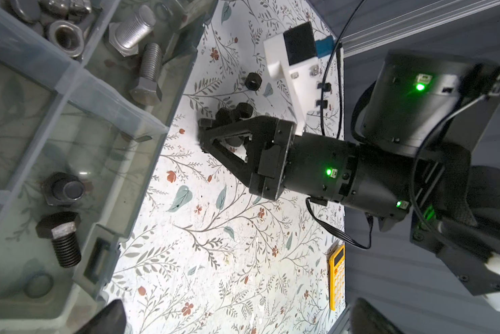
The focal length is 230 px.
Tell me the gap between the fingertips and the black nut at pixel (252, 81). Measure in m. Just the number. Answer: 0.285
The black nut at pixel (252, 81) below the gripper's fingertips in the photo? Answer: no
